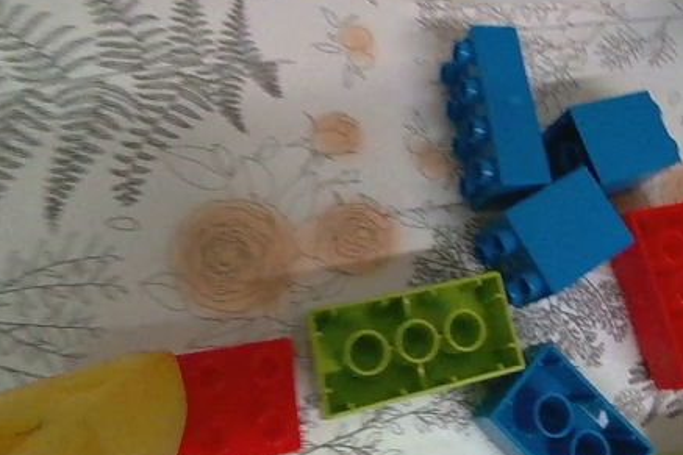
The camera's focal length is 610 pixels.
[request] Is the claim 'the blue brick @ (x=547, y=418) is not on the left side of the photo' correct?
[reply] yes
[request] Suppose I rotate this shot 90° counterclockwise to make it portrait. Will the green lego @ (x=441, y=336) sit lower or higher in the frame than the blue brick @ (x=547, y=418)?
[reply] lower
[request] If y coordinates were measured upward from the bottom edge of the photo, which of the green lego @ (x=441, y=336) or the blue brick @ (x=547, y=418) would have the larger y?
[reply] the green lego
